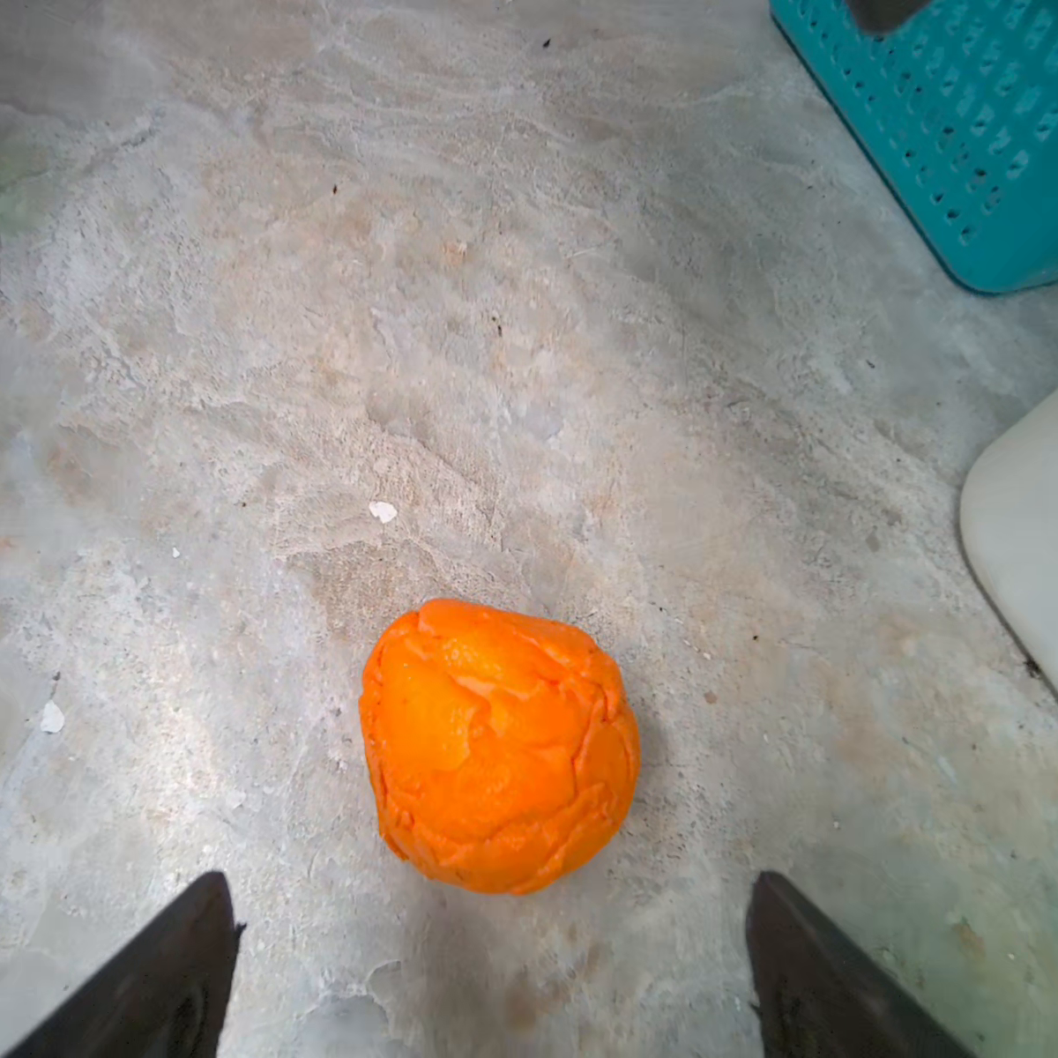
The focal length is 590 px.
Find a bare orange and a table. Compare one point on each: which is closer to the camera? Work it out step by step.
Bare orange: at (498, 746), depth ≈ 11.6 cm
Table: at (485, 320), depth ≈ 23.3 cm
Comparison: 11.6 < 23.3
Answer: bare orange
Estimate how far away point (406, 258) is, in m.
0.242
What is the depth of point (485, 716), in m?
0.118
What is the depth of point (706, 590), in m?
0.198
